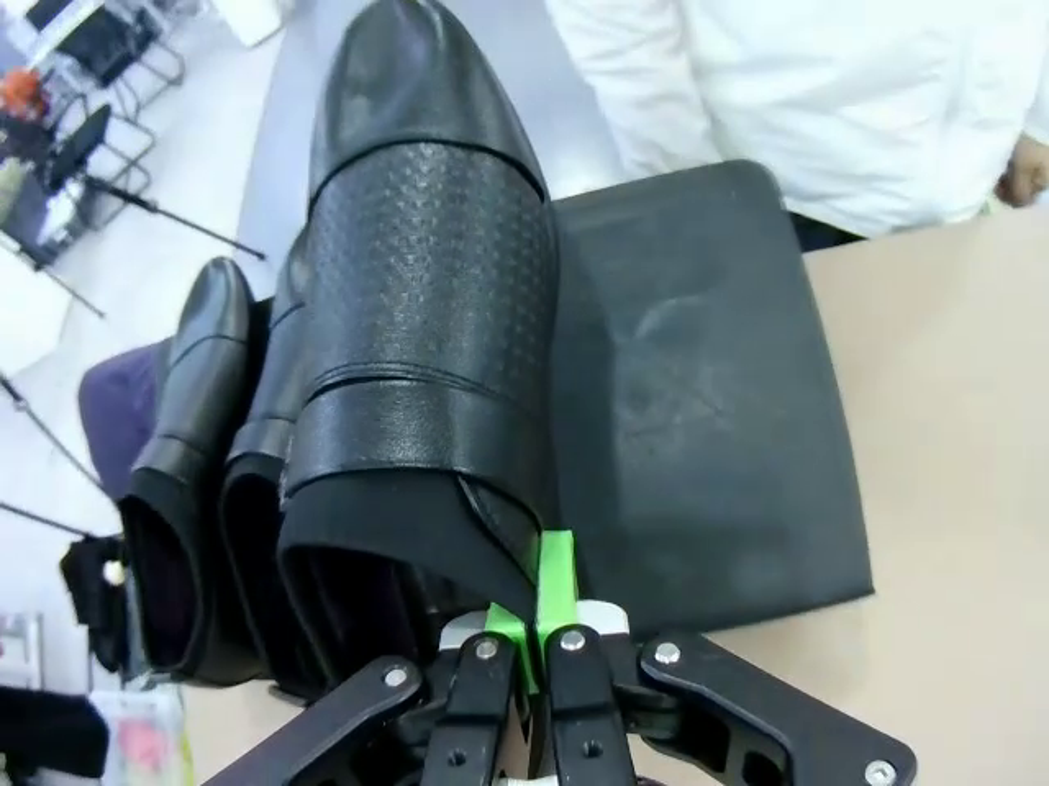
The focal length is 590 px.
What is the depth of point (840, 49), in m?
0.327
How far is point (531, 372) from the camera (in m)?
0.145
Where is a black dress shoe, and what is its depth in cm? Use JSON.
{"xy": [194, 631], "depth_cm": 26.2}
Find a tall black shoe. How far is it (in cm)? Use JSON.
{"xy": [420, 465], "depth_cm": 11.7}
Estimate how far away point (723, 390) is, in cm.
30.0
